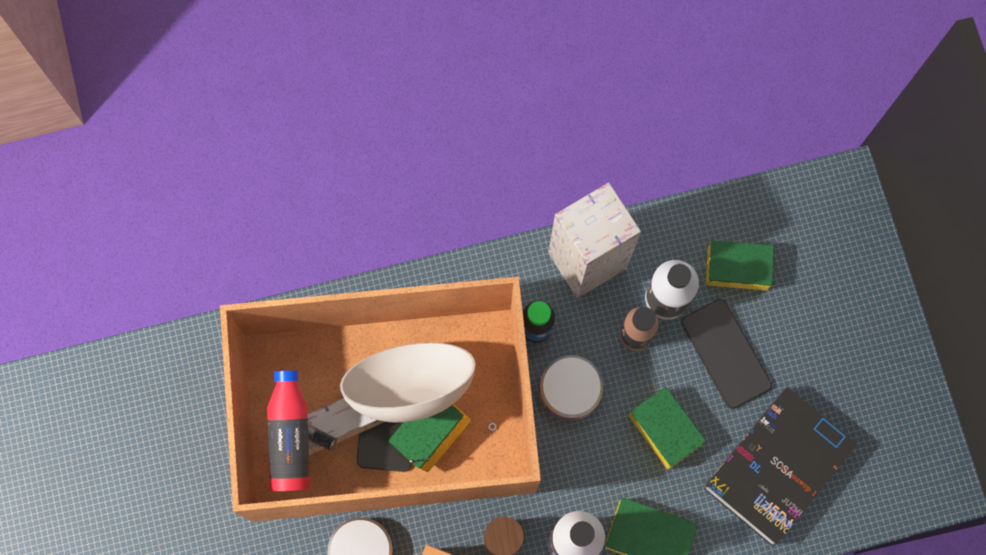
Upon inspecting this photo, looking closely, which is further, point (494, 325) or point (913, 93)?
point (494, 325)

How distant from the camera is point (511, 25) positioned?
3115 millimetres

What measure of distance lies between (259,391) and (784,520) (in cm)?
72.2

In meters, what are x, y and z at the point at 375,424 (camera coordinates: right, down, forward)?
(-0.157, 0.196, 2.102)

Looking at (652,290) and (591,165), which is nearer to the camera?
(652,290)

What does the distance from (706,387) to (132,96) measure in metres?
1.448

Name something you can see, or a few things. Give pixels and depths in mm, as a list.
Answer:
- sponge (666, 428): 2096 mm

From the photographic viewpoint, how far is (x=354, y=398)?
2036mm

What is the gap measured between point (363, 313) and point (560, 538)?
1.321 feet

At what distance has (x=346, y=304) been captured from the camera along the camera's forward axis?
2.027m

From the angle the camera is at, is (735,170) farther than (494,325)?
Yes

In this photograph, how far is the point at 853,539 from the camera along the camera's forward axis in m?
2.104

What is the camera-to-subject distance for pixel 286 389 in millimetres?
1994

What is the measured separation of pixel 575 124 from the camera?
3.070 metres

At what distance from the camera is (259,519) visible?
81.98 inches

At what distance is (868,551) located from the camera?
2.890 metres

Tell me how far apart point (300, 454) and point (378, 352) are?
0.618 feet

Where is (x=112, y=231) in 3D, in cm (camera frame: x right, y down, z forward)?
(-72.7, -8.8, 301.3)
